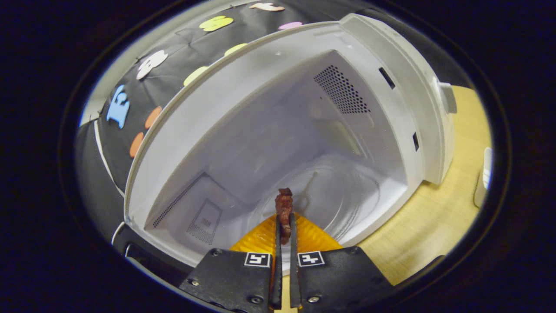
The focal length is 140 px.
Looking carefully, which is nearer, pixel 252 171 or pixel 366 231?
pixel 366 231

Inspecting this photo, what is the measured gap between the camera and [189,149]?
75 mm

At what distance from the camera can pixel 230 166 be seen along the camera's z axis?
313mm

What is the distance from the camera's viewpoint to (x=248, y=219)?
307mm

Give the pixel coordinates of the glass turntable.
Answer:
(347,191)

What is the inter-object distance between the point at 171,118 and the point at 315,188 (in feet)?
0.810

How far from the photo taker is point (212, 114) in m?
0.071

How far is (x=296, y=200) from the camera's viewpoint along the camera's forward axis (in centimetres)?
25.9

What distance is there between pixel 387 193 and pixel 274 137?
251 millimetres

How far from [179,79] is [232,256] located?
68.7 centimetres

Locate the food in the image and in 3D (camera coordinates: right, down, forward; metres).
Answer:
[284,211], at (0.005, 0.061, 0.136)

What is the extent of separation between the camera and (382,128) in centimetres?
9.8

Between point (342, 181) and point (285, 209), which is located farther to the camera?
point (342, 181)

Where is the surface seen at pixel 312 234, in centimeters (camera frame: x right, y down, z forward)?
(2.7, 7.0, 9.7)

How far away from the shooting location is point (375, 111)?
0.299ft

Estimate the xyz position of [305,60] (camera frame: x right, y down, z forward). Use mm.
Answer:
(17, -76, 71)

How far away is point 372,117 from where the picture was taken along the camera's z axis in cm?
10.1

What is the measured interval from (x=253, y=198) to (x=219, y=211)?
104mm
